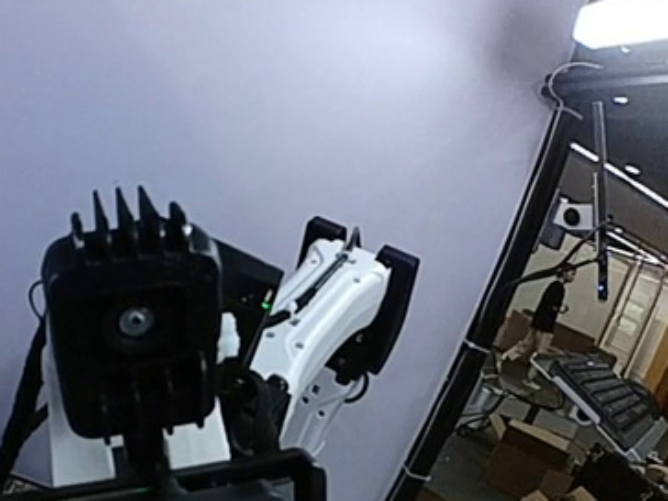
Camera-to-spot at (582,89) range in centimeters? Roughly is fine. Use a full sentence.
The depth at the spot at (582,89) is 73cm.
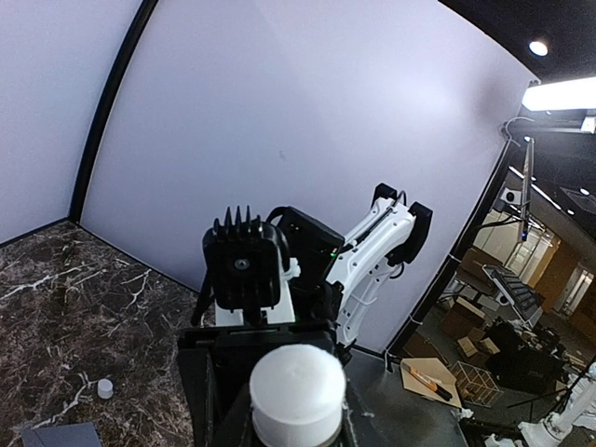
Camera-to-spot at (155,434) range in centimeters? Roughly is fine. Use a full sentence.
The depth at the spot at (155,434) is 7cm.
